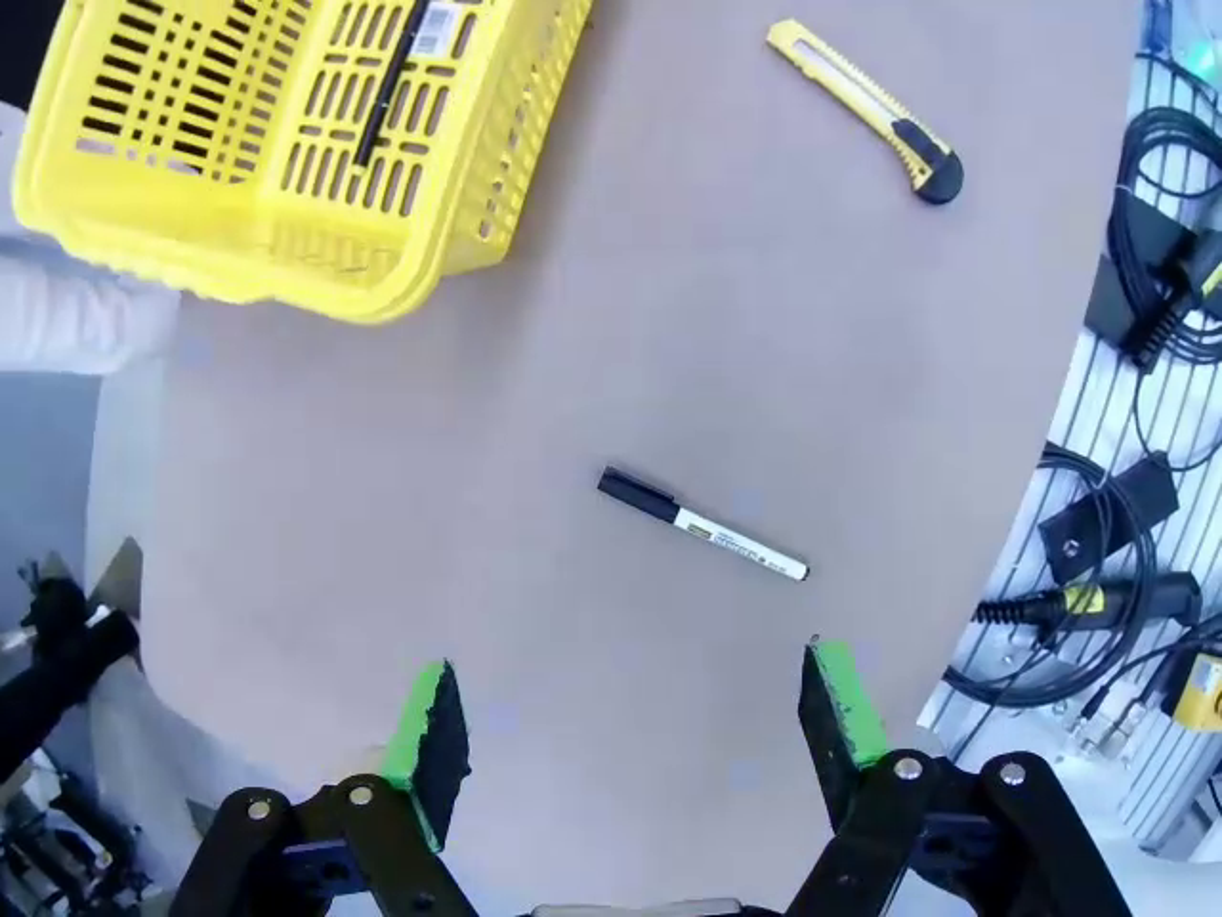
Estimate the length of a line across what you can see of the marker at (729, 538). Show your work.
True span ≈ 13.8 cm
Edges: (602, 477), (806, 575)
Span in pixels = sqrt((806 - 602)^2 + (575 - 477)^2) = 226 px
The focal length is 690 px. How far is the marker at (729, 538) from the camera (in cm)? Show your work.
Depth = focal length * true span / span in pixels = 690 * 13.8 / 226 = 42.1 cm
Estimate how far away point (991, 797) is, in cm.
8.4
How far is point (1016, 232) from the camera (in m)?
0.35
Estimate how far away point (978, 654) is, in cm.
53.3
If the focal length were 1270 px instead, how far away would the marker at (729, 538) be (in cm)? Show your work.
Depth = focal length * true span / span in pixels = 1270 * 13.8 / 226 = 77.5 cm
